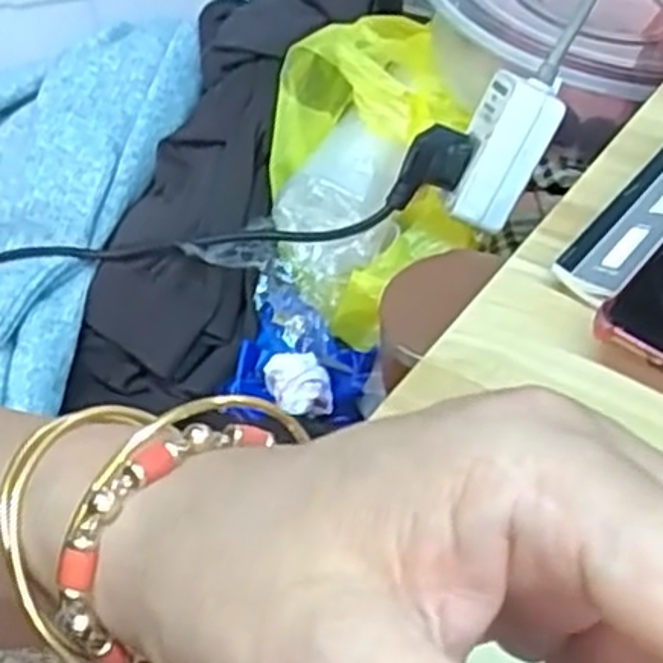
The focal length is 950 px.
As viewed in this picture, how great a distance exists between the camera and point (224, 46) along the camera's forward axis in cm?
70.8

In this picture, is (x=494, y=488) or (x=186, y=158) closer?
(x=494, y=488)

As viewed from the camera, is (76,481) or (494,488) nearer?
(494,488)

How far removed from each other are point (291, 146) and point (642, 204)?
10.60 inches

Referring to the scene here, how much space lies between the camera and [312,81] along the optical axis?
65.6 centimetres

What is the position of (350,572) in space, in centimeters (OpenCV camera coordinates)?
(0.3, 3.5, 13.7)

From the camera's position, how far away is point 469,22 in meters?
0.618

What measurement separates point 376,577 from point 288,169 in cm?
52.7

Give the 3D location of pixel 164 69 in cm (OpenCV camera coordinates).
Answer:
(-12.1, -19.2, 71.1)

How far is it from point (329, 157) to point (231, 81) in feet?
0.350

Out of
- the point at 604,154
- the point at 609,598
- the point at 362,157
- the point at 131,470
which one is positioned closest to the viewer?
the point at 609,598

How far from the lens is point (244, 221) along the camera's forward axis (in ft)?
2.024

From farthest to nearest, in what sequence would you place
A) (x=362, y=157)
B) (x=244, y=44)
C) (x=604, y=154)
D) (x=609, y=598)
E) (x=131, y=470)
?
(x=244, y=44) > (x=362, y=157) > (x=604, y=154) > (x=131, y=470) > (x=609, y=598)

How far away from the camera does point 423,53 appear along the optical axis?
0.697 metres

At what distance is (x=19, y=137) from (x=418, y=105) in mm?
302

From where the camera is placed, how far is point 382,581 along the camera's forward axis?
0.136 meters

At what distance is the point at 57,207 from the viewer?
672 millimetres

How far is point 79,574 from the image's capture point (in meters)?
0.171

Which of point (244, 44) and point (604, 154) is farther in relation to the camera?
point (244, 44)

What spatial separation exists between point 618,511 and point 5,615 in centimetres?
16.0

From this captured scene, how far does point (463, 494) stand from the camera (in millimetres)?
134

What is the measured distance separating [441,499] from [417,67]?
0.588 meters

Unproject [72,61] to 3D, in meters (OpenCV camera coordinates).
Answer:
(-0.189, -0.197, 0.715)
